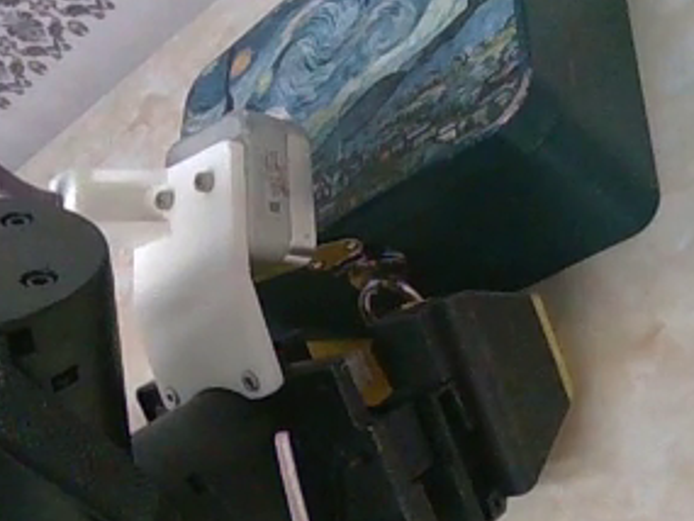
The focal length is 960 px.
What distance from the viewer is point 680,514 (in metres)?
0.258

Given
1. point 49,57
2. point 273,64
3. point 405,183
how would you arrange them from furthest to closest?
1. point 49,57
2. point 273,64
3. point 405,183

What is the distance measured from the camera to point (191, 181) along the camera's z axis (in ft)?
0.886

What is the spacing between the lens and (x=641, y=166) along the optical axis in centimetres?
30.5

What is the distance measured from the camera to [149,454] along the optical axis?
23.2 centimetres

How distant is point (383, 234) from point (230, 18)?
36.4 centimetres

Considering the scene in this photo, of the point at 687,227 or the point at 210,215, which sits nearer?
the point at 210,215

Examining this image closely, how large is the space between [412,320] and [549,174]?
0.060 metres

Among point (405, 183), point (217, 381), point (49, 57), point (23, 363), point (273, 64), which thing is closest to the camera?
point (23, 363)

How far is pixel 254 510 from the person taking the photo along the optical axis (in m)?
0.235

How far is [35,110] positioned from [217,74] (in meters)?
0.419

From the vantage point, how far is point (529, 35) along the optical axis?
276mm

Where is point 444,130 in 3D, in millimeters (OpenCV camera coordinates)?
(28, -37, 284)

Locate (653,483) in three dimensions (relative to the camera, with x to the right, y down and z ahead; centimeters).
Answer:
(8.8, 6.4, 26.8)

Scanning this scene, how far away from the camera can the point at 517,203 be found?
0.290 m

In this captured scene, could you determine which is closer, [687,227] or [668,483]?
[668,483]

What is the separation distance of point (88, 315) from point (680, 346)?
0.181m

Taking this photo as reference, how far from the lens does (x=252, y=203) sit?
0.262 metres

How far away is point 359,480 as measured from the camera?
0.812 feet

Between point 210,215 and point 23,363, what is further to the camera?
point 210,215

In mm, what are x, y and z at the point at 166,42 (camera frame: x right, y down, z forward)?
(-126, -150, 691)

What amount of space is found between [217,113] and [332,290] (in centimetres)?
14.1
